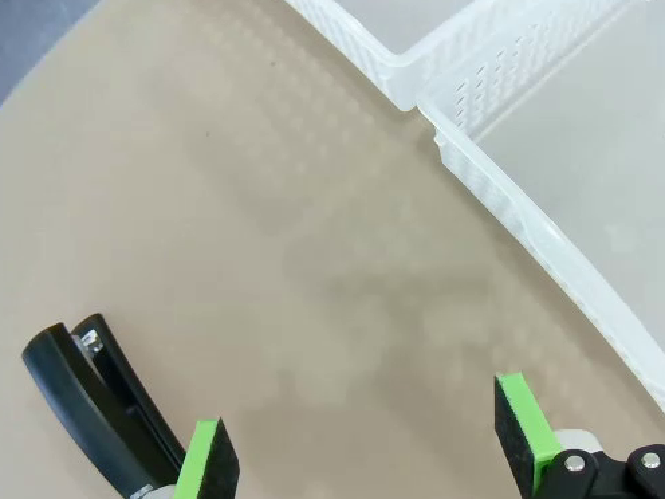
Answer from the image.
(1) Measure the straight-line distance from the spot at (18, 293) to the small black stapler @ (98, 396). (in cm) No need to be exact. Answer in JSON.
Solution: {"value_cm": 11}
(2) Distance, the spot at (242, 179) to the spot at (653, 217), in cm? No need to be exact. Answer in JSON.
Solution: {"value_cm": 24}
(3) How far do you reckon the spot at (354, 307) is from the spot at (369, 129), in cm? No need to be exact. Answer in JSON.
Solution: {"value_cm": 10}
